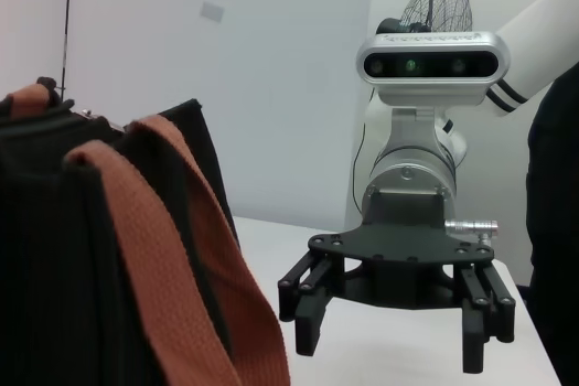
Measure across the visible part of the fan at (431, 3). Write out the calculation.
Real size ≈ 20.7 cm
Edges: (408, 3), (469, 3)
Size in pixels = 469 - 408 = 61 px
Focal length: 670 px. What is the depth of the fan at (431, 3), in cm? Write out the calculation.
Depth = focal length · real size / size in pixels = 670 · 20.7 / 61 = 227.4 cm
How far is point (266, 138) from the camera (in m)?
0.90
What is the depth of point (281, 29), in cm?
86.9
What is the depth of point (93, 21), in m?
0.90
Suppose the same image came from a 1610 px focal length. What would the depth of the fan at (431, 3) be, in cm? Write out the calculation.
Depth = focal length · real size / size in pixels = 1610 · 20.7 / 61 = 546.3 cm
